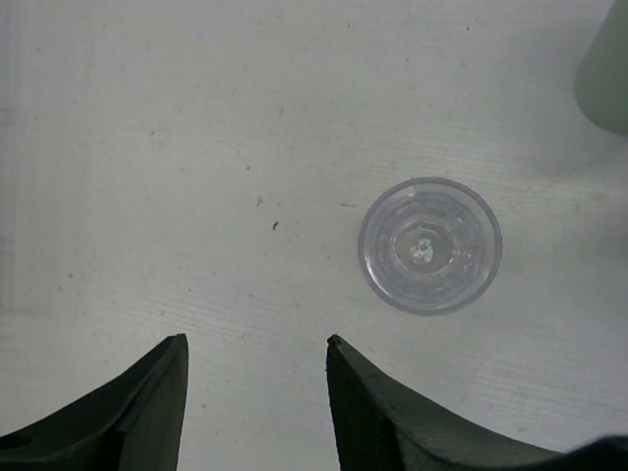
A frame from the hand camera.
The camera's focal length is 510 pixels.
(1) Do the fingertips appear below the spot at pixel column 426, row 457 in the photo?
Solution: No.
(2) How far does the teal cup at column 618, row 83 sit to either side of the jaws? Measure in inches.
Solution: Right by 6.7 inches.
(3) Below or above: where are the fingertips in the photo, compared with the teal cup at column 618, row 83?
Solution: Below.
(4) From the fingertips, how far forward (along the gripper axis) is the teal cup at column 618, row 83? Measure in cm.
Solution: 13.6 centimeters.
